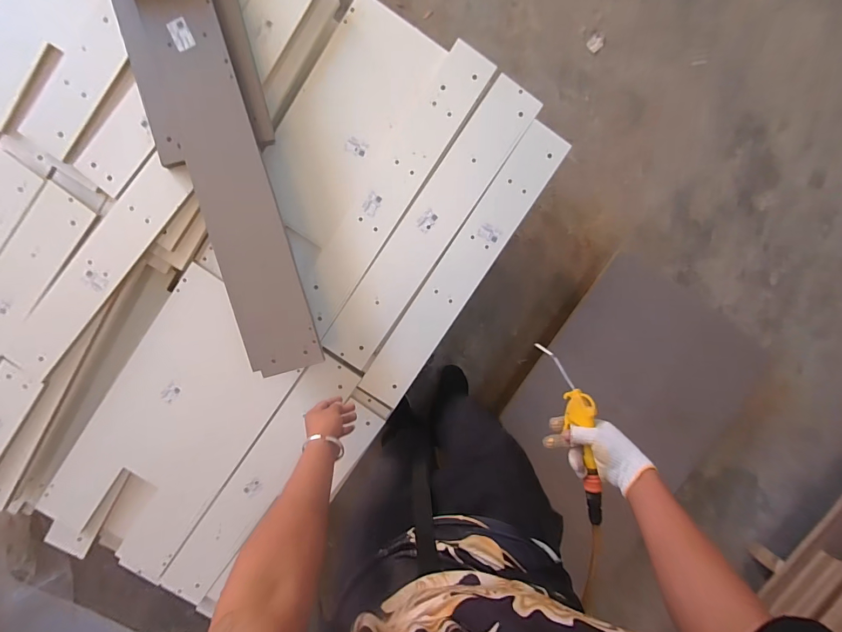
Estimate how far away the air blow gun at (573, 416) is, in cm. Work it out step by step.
Edges: (542, 345), (600, 525)
Physical size ≈ 32.7 cm
Apparent size = sqrt((600 - 542)^2 + (525 - 345)^2) = 189 px
Focal length ≈ 390 px
Depth = focal length * physical size / apparent size = 390 * 32.7 / 189 = 67.5 cm
